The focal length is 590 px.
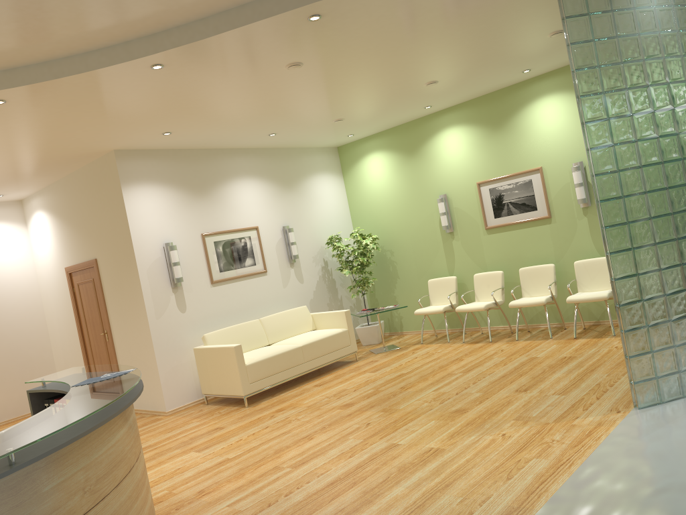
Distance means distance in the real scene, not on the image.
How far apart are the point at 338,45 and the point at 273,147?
4.18m

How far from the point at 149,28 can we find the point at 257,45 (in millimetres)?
831

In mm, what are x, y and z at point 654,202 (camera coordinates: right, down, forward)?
(2379, -423, 4542)

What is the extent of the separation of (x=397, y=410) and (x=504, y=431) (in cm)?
134

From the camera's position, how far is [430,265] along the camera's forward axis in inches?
369

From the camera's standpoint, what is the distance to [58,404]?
2999 millimetres

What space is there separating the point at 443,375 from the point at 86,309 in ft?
17.0

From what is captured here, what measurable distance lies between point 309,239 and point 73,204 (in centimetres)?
348

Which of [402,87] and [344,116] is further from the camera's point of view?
[344,116]

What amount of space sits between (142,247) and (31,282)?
3208mm

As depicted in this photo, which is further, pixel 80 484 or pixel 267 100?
pixel 267 100

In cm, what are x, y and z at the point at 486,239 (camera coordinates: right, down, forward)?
(209, -26, 866)

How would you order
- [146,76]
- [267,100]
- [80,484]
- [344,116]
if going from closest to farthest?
[80,484], [146,76], [267,100], [344,116]

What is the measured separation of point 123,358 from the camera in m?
7.93

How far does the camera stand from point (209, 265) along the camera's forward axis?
808cm

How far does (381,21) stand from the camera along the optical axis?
4771 mm

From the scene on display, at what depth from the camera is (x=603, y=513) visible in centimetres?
312

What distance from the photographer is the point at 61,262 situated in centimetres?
880

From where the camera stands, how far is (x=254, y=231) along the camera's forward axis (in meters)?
8.75

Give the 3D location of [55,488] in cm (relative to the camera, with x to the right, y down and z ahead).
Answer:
(-117, 94, 241)

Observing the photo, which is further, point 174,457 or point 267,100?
point 267,100

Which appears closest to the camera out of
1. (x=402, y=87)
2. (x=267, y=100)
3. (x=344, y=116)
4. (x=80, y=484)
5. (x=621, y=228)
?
(x=80, y=484)

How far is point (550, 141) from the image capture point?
784 cm
